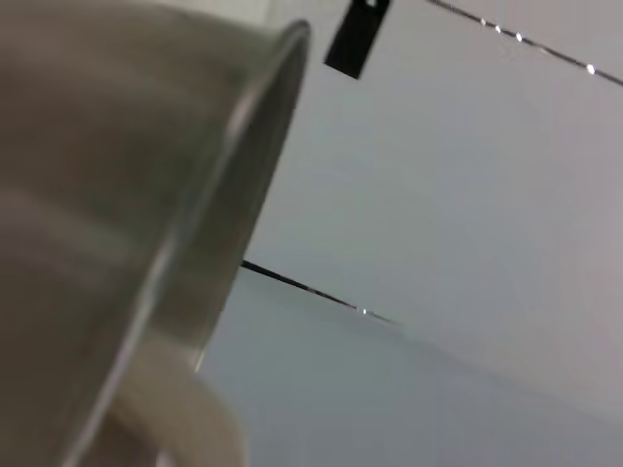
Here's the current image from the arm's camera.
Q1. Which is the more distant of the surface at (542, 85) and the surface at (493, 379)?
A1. the surface at (493, 379)

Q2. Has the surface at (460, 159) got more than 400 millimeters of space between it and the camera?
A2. yes

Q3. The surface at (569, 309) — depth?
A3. 817 millimeters

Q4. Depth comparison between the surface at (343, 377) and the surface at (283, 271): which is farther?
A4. the surface at (283, 271)

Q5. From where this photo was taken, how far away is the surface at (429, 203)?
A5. 785 millimeters

